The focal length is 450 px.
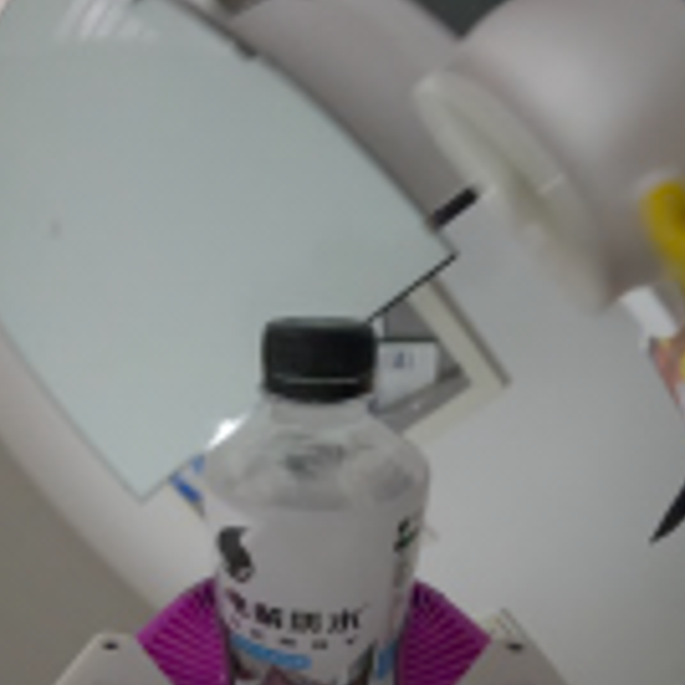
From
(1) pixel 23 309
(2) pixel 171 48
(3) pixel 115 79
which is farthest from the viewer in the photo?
(1) pixel 23 309

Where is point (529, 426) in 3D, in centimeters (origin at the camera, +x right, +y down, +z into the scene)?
(48.4, 20.3, 106.9)

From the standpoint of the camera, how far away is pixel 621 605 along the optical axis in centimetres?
115.7

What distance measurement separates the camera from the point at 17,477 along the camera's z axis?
1446mm

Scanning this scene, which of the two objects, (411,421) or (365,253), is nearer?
(365,253)

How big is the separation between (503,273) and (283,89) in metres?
0.65

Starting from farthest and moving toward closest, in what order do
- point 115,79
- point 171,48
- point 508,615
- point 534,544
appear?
point 508,615 > point 534,544 > point 115,79 > point 171,48

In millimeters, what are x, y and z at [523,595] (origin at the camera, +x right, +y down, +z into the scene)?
(621, 808, 1217)

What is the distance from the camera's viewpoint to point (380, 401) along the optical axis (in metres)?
1.11

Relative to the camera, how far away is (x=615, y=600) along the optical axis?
1156mm

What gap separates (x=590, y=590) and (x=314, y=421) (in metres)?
1.58

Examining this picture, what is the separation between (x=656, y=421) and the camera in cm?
98.3

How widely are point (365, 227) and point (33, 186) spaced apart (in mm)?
689

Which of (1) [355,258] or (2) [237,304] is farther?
(2) [237,304]

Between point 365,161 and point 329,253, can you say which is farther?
point 329,253

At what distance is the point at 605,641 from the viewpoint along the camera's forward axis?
121.4 cm

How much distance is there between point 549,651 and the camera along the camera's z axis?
1.27 metres

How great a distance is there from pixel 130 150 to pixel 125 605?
1.78 meters

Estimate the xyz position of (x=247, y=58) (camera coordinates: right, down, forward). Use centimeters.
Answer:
(-12.3, -41.0, 53.0)

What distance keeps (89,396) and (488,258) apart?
0.94m

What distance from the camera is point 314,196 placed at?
1.924 ft

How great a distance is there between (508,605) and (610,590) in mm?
386

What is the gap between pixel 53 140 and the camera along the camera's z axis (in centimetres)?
66.0
